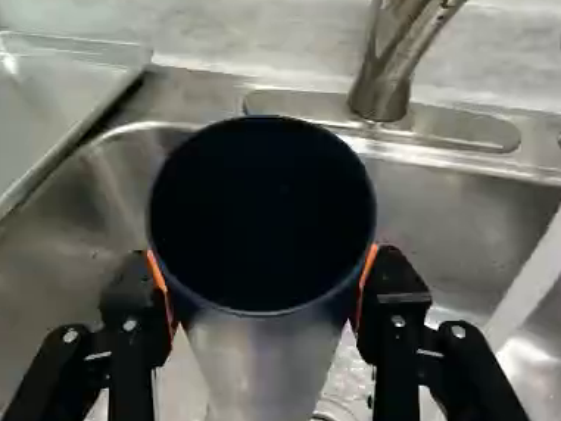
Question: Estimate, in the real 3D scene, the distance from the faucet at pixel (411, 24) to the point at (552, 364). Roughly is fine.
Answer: Approximately 0.38 meters.

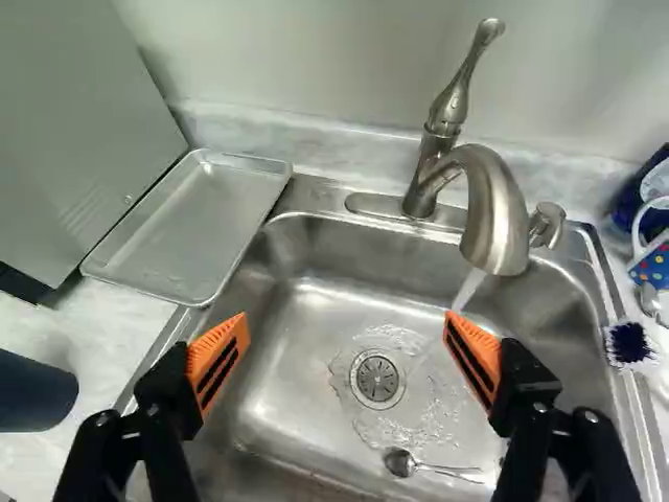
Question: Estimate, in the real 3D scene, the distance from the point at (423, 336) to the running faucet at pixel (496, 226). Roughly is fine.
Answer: Approximately 0.39 meters.

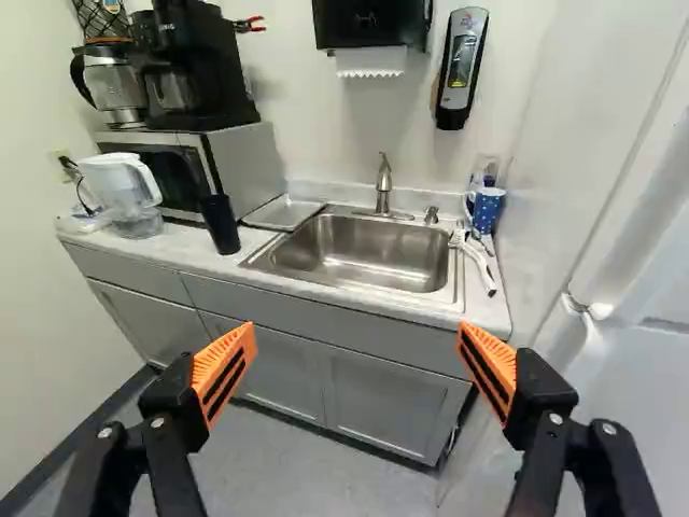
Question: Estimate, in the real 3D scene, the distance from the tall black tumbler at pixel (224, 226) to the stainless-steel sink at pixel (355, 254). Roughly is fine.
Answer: Approximately 0.54 meters.

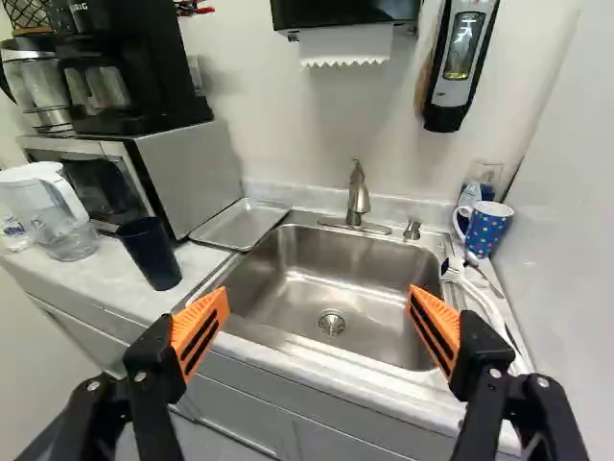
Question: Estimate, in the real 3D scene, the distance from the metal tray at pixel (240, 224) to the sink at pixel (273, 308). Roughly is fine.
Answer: Approximately 0.32 meters.

